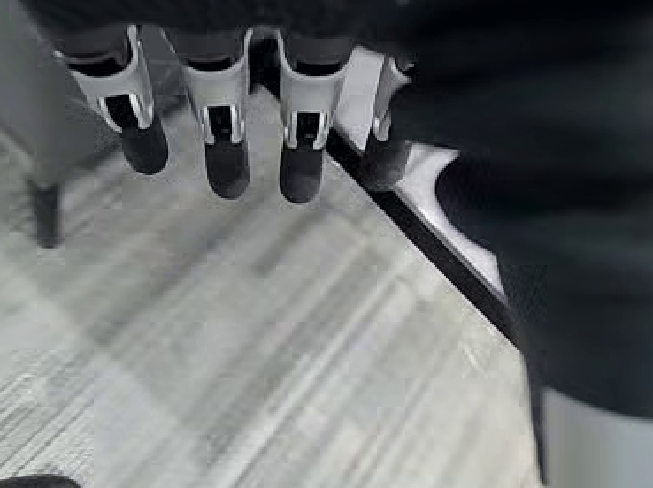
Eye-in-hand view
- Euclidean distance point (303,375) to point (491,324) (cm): 34.0
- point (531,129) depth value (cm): 6.1
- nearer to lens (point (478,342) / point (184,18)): point (184,18)
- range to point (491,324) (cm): 87.8
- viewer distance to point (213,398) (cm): 63.0
